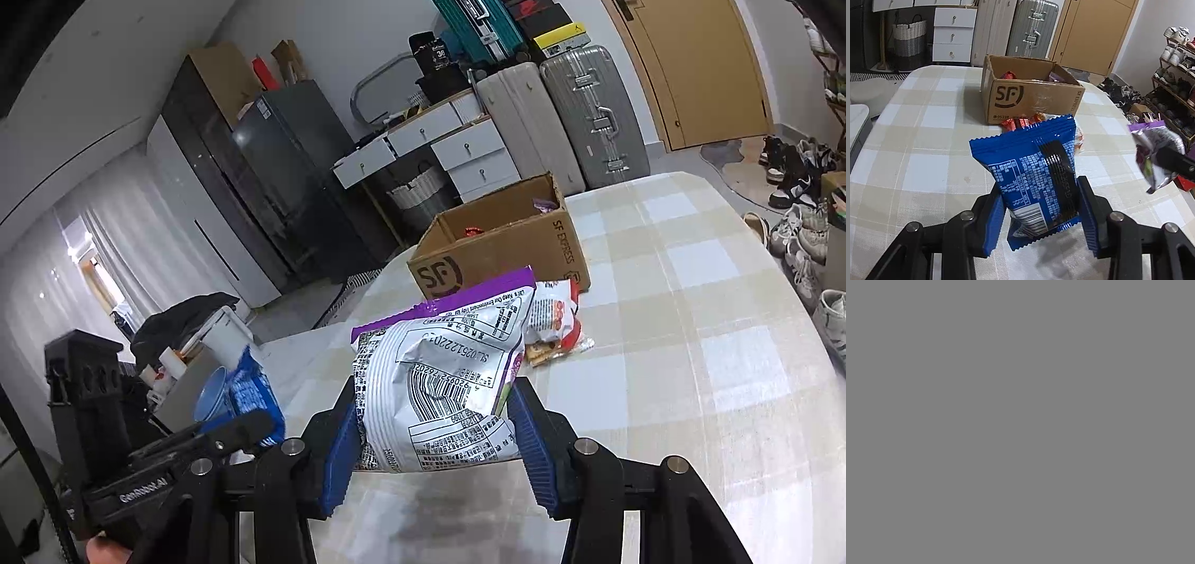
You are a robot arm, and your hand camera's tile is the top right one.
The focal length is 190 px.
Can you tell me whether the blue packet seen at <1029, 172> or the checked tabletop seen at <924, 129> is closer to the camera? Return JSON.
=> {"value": "blue packet"}
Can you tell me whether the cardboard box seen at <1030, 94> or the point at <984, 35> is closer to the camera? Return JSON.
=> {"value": "cardboard box seen at <1030, 94>"}
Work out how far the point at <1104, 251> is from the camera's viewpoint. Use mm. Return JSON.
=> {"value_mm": 67}
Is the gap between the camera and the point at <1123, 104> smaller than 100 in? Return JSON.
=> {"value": true}
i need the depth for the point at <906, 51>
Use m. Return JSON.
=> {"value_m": 1.476}
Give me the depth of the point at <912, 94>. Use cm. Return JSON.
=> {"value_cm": 41.7}
